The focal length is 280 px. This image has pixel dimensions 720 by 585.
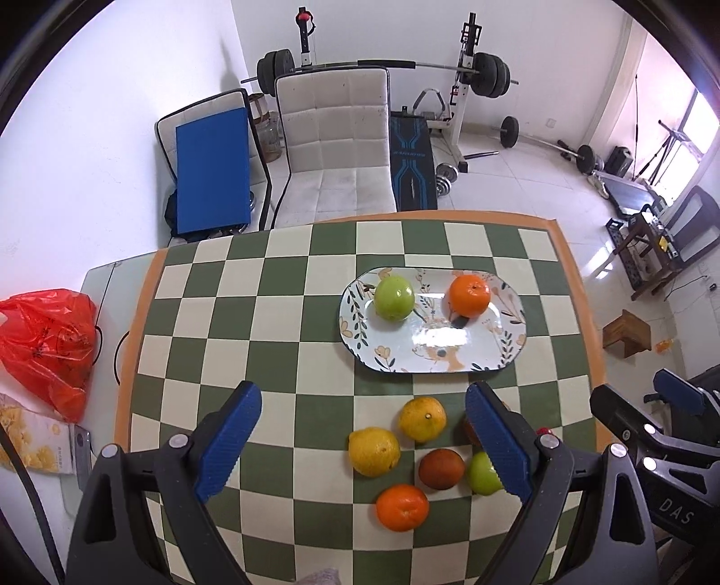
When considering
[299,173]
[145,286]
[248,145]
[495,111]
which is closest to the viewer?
[145,286]

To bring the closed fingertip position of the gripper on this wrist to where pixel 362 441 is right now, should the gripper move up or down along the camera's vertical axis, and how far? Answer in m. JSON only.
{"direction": "down", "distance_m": 0.120}

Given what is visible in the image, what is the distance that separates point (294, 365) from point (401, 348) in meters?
0.153

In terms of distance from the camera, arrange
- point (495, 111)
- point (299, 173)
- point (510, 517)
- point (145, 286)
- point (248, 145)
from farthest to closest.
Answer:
point (495, 111) > point (299, 173) > point (248, 145) > point (145, 286) > point (510, 517)

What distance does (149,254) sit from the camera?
490 millimetres

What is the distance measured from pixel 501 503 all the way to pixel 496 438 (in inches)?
13.58

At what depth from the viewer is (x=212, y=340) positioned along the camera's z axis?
39.9 cm

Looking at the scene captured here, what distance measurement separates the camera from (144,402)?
13.81 inches

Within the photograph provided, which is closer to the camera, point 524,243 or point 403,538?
point 403,538

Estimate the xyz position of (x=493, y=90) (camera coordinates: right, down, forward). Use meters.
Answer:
(0.805, -1.319, 1.157)

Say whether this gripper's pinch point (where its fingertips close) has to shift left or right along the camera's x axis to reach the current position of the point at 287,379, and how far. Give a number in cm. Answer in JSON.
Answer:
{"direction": "left", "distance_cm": 10.5}

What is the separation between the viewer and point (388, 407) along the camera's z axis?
0.351 meters

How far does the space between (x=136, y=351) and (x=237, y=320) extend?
9.41 inches

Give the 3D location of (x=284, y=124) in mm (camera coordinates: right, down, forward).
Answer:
(-285, -670, 832)

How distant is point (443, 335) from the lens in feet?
1.257

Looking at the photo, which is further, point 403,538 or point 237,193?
point 237,193

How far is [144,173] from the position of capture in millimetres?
702

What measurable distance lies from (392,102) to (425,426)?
2.146 m

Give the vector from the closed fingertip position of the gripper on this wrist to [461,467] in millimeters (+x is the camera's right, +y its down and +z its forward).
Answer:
(119, 158, 143)

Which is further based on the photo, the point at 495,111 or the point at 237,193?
the point at 495,111

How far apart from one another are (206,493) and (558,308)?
52.7 centimetres

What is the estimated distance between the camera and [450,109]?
1559mm

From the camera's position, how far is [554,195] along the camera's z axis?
156.6 cm

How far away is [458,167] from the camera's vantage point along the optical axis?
1.635 meters

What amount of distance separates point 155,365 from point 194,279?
177 mm

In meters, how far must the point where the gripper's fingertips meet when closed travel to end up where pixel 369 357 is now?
0.234

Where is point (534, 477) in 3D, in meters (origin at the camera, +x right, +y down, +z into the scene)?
(0.047, 0.047, 0.054)
